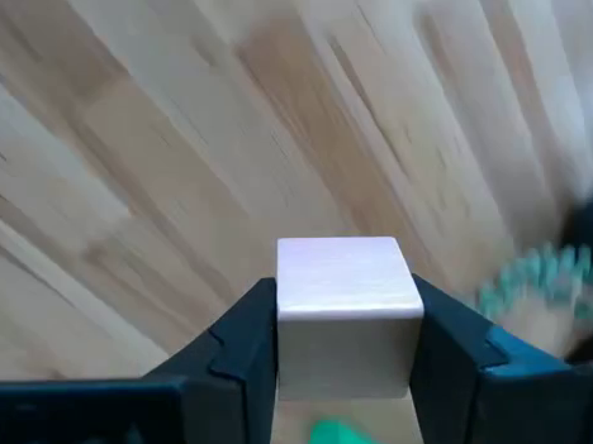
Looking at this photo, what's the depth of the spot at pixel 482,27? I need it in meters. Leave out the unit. 0.239
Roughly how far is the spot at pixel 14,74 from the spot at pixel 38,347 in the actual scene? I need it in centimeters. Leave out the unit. 13.5
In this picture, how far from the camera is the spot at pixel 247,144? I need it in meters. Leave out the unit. 0.216
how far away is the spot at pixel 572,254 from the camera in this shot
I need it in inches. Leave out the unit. 11.3
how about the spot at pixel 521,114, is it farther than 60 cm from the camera No.
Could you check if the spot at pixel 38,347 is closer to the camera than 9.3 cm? No.
